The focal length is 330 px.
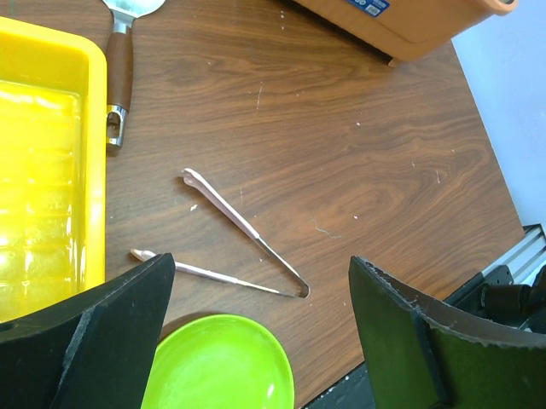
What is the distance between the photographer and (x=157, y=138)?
1.053 ft

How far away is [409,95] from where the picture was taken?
55.9 cm

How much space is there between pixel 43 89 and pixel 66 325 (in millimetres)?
280

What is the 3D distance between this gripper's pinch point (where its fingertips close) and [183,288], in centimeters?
18.0

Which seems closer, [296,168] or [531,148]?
[296,168]

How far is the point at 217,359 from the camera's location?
0.300 meters

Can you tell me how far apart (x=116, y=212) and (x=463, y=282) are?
507 millimetres

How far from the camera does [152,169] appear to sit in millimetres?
312

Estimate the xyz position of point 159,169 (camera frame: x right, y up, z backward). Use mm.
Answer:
(-113, 35, -315)

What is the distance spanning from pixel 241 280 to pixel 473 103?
0.631 meters

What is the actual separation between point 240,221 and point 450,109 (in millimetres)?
508

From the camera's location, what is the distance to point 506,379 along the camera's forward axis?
0.052m

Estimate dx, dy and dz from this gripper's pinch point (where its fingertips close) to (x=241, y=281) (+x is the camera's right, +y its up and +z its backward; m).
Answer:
(-0.028, -0.050, -0.184)

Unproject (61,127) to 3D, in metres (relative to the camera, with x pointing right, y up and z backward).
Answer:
(-0.183, 0.068, -0.278)

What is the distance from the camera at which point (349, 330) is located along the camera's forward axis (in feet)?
1.271

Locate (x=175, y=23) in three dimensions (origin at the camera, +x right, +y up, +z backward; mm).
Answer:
(-112, 200, -359)

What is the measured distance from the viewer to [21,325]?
7.3 centimetres

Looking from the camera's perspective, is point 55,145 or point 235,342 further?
point 235,342

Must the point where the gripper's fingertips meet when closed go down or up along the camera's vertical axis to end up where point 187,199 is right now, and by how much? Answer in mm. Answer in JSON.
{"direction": "up", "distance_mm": 32}

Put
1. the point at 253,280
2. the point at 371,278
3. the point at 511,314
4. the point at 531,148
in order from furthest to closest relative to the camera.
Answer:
the point at 531,148
the point at 511,314
the point at 253,280
the point at 371,278

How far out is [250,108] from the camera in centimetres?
38.5

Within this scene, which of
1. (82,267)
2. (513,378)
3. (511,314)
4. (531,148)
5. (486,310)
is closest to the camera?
(513,378)

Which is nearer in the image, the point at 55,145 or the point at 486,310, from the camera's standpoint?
the point at 55,145

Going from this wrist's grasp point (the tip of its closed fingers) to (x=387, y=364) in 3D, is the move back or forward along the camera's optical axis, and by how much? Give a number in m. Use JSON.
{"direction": "back", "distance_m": 0.050}

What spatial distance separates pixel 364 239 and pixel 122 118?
1.019 ft

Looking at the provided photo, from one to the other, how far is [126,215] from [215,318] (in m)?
0.120

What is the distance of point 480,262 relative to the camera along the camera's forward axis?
562mm
